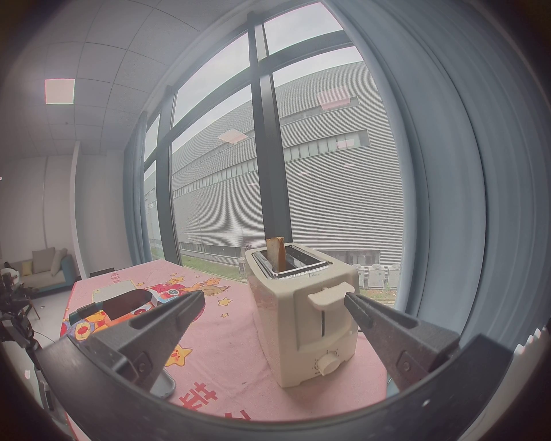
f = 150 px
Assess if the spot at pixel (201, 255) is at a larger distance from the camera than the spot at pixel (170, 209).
no
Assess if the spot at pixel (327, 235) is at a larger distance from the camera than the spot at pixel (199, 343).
yes
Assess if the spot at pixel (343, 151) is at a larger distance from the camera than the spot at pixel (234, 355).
yes
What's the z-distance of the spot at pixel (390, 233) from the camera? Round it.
around 52 centimeters
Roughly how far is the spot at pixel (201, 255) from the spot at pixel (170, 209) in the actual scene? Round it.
around 71 centimeters
